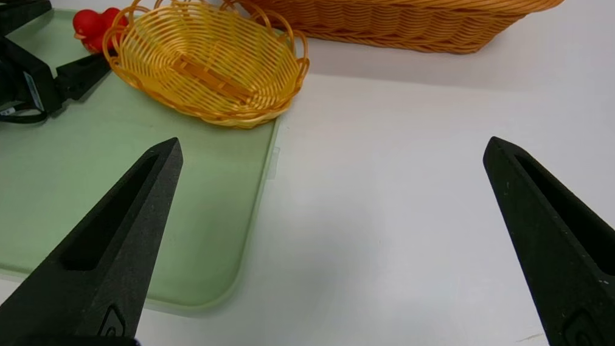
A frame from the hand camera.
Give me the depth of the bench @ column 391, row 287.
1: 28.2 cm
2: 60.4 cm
1
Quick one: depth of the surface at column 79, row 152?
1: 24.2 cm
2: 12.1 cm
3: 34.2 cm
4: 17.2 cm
3
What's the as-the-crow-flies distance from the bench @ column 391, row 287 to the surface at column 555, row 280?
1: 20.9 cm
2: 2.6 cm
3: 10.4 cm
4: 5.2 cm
1
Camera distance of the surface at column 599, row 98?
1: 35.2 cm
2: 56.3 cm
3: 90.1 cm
1
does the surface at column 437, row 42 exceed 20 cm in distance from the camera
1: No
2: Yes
2
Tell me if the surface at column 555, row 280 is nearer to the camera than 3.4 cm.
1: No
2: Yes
1
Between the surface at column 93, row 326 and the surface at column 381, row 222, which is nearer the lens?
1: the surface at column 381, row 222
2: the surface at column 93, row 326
2
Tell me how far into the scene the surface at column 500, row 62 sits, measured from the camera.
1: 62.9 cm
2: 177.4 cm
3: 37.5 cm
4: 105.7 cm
3
